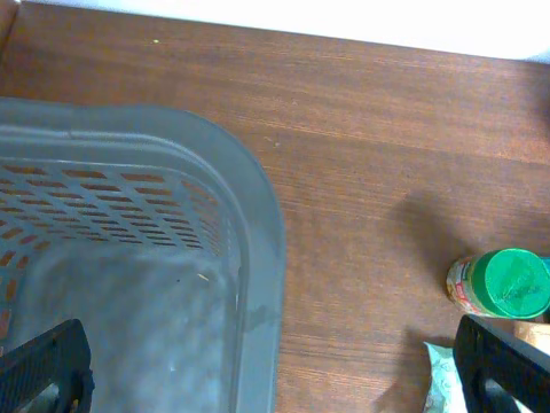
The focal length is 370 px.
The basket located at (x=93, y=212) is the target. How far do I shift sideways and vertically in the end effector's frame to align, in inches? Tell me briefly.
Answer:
Move 5.7 inches left and 2.5 inches down.
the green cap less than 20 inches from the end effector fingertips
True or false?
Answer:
True.
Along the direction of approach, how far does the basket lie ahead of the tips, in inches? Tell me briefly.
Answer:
It's 7.7 inches.
